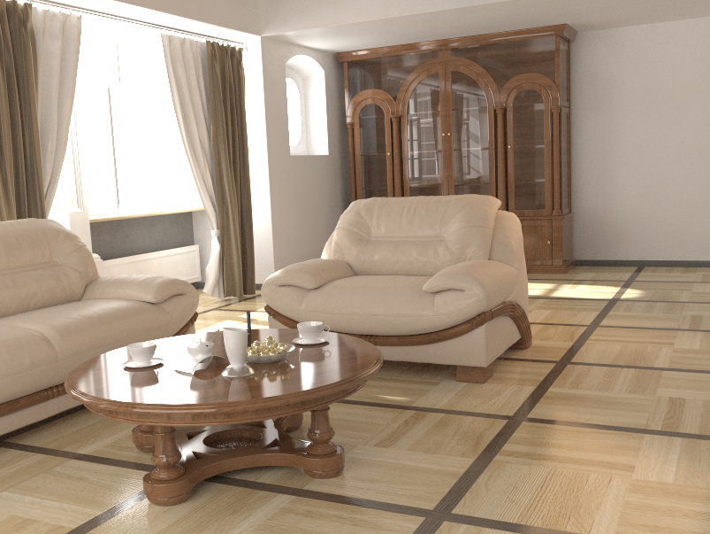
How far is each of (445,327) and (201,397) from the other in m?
1.74

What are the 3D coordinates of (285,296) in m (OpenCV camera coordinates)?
(-0.38, 0.16, 4.27)

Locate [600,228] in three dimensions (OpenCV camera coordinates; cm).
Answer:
(246, -38, 792)

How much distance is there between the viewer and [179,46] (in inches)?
245

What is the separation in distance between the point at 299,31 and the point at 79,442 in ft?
15.2

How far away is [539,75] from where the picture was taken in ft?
24.4

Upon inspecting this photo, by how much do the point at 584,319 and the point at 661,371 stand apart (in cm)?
139

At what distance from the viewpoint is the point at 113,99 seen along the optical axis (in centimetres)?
676

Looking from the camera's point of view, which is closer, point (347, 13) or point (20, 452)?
point (20, 452)

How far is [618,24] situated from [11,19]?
17.5 feet

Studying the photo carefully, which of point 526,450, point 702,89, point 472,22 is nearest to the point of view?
point 526,450

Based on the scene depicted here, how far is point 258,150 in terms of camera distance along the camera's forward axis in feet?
23.6

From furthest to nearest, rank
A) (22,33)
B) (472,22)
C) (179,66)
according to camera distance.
(472,22)
(179,66)
(22,33)

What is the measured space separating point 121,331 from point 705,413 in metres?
2.61

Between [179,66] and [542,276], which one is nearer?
[179,66]

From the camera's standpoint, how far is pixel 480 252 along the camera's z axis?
4359mm

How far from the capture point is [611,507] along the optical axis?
2439mm

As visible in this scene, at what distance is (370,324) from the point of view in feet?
13.3

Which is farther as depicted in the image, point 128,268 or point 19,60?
point 128,268

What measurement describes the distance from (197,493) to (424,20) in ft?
16.7

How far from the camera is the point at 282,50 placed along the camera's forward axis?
7365 millimetres

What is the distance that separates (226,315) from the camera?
6091 mm

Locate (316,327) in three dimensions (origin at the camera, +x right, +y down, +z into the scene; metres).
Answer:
(-0.16, 0.24, 3.12)
